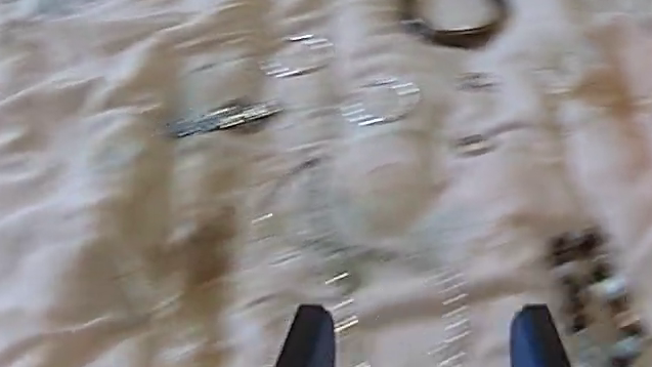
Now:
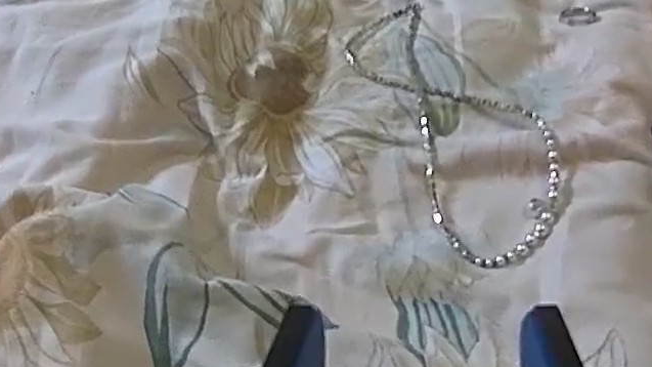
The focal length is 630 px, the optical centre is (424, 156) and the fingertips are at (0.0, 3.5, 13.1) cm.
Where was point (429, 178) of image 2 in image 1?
[349, 331]
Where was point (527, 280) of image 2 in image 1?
out of view
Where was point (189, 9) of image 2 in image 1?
[111, 187]
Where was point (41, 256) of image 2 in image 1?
out of view
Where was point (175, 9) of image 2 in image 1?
[97, 188]
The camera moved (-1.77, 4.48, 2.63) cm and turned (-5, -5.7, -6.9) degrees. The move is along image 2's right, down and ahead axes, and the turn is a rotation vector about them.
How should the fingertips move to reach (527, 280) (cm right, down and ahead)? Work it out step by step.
In image 1: out of view, so can't triangulate
Depth by eye ~ 23.0 cm
Right of the camera ~ 3.9 cm
Down from the camera ~ 4.6 cm
From the fingertips = (right, down, depth) - fingertips = (3.9, 4.6, 23.0) - (0.0, 3.5, 13.1) = (3.9, 1.1, 9.9) cm
Would the fingertips close on that exact spot? no
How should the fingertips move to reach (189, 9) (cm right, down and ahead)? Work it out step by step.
In image 1: (111, 187)
Lens distortion: too large to triangulate
Depth by eye ~ 29.8 cm
Right of the camera ~ -11.9 cm
Down from the camera ~ -7.5 cm
From the fingertips = (right, down, depth) - fingertips = (-11.9, -7.5, 29.8) - (0.0, 3.5, 13.1) = (-11.9, -11.0, 16.7) cm
Would the fingertips close on that exact spot? no
